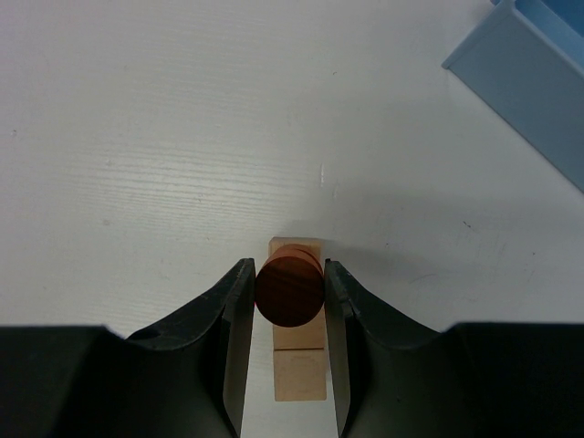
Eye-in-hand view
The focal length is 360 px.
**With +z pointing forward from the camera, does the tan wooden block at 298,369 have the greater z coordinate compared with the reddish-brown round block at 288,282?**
yes

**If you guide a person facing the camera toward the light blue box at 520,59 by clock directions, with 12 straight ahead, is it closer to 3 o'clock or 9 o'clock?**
9 o'clock

